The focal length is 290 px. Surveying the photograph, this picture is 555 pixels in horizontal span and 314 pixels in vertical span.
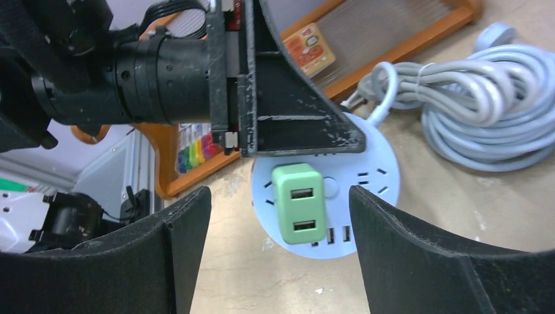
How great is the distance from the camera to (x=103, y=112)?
17.9 cm

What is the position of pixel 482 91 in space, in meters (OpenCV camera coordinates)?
(0.144, -0.051, 0.203)

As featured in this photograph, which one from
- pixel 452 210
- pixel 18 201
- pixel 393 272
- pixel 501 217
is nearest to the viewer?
pixel 393 272

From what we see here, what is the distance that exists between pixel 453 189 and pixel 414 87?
0.337 feet

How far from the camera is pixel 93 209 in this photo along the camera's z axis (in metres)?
0.396

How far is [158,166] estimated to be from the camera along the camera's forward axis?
46.6 centimetres

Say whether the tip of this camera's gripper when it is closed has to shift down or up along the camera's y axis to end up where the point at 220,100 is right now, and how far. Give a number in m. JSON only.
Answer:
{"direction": "up", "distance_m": 0.050}

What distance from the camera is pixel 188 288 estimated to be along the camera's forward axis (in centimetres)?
11.5

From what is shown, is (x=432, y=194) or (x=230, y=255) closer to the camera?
(x=432, y=194)

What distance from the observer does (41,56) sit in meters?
0.143

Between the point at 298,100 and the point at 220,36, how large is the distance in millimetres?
59

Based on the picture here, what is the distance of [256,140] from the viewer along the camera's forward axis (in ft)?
0.551

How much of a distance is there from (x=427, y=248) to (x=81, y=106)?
0.656 ft

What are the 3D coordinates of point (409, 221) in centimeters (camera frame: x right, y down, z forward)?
(4.2, 2.0, 9.5)

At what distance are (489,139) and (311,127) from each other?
155 mm

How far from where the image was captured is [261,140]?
17.6 cm

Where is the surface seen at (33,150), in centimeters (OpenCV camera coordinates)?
(-56.0, -2.5, 63.0)

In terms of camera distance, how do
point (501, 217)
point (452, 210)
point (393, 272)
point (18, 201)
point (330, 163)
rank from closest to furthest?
point (393, 272)
point (330, 163)
point (501, 217)
point (452, 210)
point (18, 201)

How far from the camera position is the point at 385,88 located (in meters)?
0.292

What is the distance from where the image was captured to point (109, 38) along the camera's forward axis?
16.7 centimetres

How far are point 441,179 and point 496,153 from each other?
0.179 ft

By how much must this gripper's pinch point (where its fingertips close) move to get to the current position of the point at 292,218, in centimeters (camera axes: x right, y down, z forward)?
(0.7, 1.7, 1.1)

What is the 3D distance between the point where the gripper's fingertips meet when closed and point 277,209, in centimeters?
1.9

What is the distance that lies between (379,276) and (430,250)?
4.1 cm

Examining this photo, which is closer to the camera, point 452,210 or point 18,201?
point 452,210

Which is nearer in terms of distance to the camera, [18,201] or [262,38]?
[262,38]

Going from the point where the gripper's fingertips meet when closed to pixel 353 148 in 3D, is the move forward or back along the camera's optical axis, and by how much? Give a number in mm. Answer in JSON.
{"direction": "forward", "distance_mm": 41}
